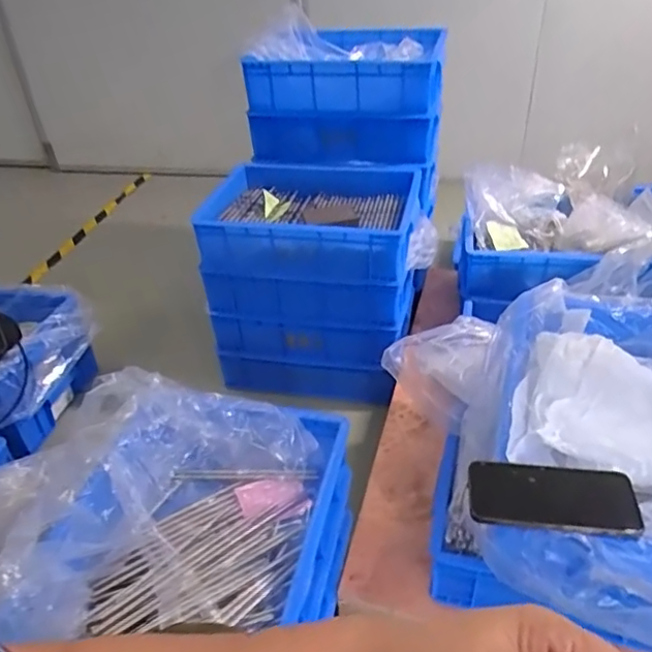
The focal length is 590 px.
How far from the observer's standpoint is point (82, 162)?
257.8cm

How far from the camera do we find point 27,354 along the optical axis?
116.5cm

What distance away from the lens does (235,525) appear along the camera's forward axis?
0.76 meters

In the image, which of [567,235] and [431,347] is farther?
[567,235]

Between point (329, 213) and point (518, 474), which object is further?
point (329, 213)

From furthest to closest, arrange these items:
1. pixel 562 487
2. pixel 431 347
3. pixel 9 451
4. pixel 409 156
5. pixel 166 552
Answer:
1. pixel 409 156
2. pixel 9 451
3. pixel 431 347
4. pixel 166 552
5. pixel 562 487

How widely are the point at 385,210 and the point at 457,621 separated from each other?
978mm

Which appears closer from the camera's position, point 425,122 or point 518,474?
point 518,474

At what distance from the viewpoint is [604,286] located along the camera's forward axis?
40.88 inches

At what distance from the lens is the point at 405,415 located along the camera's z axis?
42.78 inches

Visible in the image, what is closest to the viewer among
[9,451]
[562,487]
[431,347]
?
[562,487]

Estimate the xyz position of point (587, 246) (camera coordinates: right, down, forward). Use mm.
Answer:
(496, -150, 1119)

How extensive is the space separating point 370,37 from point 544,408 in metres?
1.00

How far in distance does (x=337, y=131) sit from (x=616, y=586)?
98.9 centimetres

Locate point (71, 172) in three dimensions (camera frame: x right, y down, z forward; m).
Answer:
(-1.132, -0.685, 2.660)

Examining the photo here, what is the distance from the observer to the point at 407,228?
1054 millimetres

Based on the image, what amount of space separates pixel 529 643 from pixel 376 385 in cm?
99.7

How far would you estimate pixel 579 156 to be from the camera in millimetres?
1263

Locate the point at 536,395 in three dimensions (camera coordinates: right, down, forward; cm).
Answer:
(25.4, 8.4, 70.6)

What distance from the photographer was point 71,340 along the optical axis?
1.25m

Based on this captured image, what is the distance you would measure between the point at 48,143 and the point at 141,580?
91.61 inches

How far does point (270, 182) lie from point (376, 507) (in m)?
0.72

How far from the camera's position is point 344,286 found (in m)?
1.09
